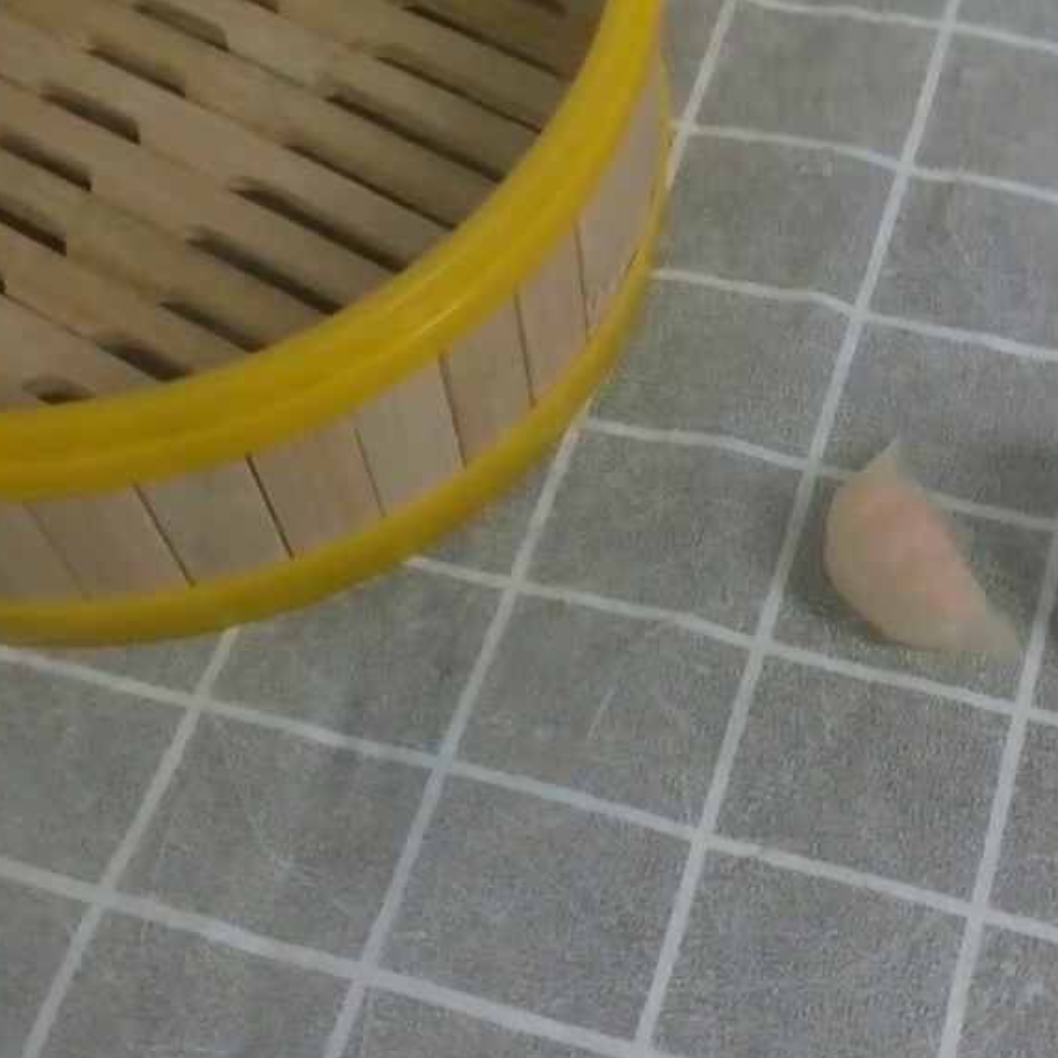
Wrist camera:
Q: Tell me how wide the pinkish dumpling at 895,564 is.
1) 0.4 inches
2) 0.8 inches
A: 2
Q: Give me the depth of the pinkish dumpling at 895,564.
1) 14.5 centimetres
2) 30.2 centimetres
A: 2
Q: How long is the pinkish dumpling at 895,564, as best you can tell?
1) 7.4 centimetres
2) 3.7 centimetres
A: 2
